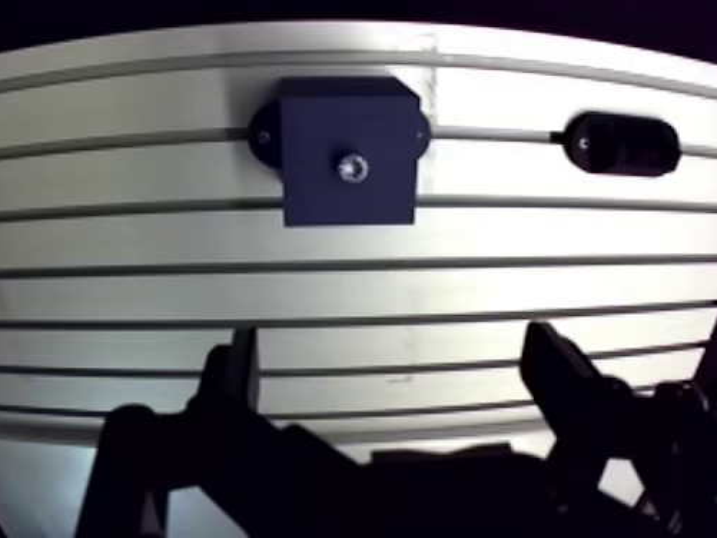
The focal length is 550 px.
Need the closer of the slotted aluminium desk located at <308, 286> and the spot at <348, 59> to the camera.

the spot at <348, 59>

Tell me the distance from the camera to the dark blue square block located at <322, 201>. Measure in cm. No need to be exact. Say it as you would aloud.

thirty centimetres

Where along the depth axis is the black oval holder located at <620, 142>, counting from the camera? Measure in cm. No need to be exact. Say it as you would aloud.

thirty-five centimetres

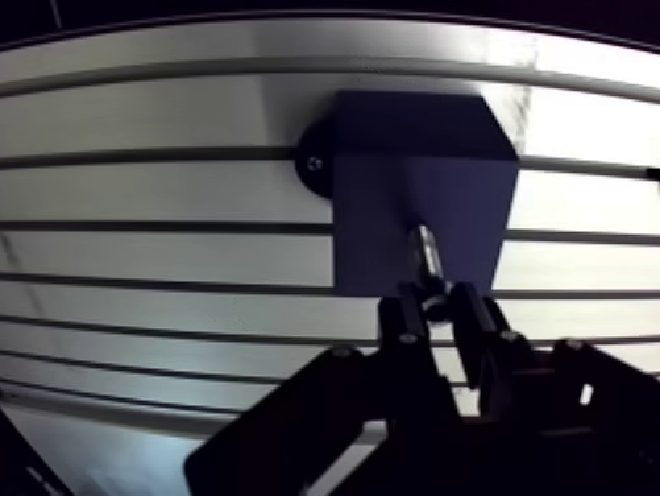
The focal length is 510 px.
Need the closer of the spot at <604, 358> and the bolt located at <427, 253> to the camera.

the spot at <604, 358>

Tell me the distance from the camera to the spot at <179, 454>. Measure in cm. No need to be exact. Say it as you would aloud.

forty-seven centimetres

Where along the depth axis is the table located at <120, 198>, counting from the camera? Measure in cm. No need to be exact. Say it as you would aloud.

twenty-nine centimetres

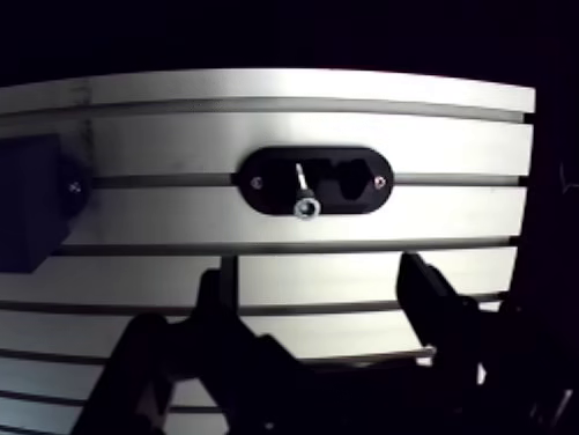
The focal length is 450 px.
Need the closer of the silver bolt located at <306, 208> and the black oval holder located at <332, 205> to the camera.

the silver bolt

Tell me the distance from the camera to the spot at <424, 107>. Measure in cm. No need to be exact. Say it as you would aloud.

thirty centimetres

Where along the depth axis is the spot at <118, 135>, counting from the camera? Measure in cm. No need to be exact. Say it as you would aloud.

twenty-eight centimetres

